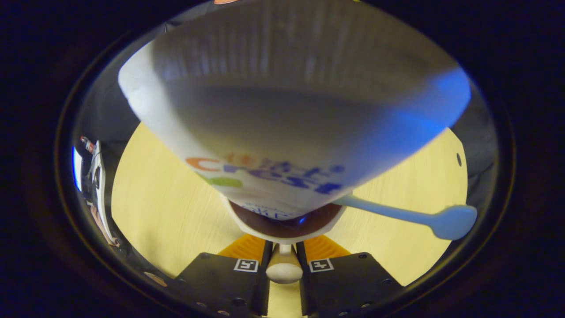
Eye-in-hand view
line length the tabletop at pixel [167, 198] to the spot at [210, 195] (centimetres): 9.3
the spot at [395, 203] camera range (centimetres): 17.1
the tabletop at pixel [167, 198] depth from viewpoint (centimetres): 17.2
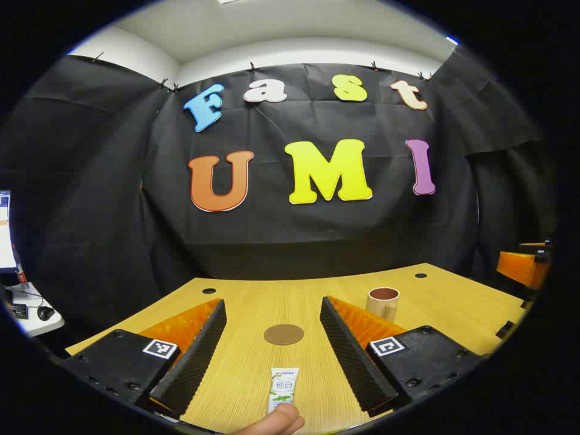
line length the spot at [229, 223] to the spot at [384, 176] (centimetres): 68.2
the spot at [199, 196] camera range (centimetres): 73.9
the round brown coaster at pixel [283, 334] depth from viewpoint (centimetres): 34.5
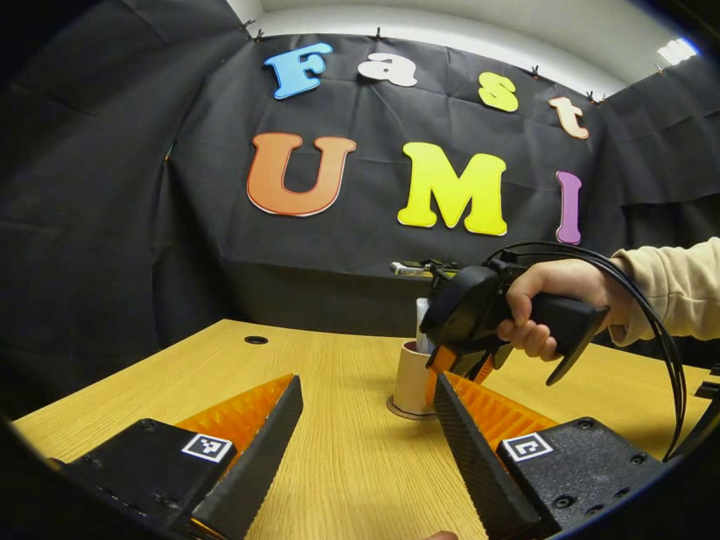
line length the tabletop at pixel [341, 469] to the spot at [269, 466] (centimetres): 14.7
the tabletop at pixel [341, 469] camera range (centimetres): 17.9
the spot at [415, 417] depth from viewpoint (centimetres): 28.0
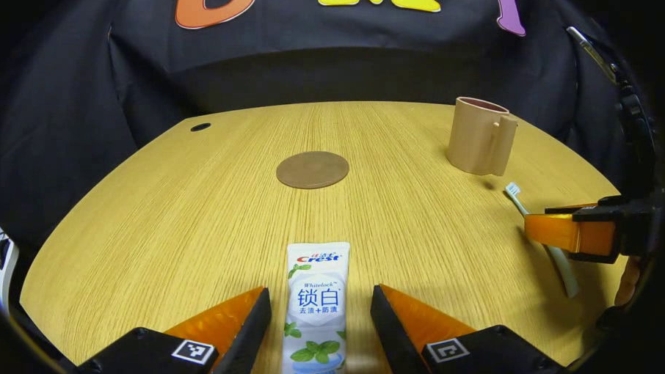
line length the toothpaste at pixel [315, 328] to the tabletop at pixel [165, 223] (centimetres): 18.6
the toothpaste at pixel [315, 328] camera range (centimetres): 10.8
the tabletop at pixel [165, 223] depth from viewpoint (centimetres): 19.1
